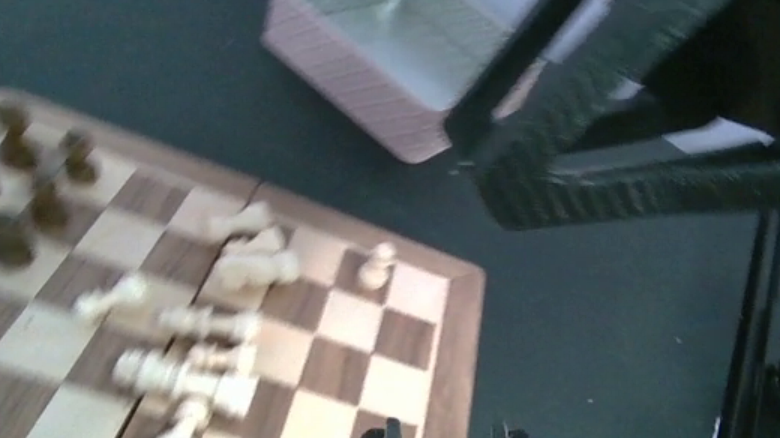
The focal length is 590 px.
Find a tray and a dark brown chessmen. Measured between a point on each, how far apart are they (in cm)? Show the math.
Tray: at (377, 33), depth ≈ 53.5 cm
Dark brown chessmen: at (17, 150), depth ≈ 27.8 cm
Difference in the image plane ≈ 20.9 cm
Depth difference = 53.5 − 27.8 = 25.7 cm
Distance = √(difference in the image plane² + depth difference²) = √(20.9² + 25.7²) = 33.1 cm
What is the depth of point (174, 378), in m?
0.236
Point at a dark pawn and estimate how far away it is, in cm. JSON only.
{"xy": [11, 246], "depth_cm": 24.4}
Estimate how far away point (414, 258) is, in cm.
34.6
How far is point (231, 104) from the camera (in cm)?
40.6
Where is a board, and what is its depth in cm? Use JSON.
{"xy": [350, 359], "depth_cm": 28.8}
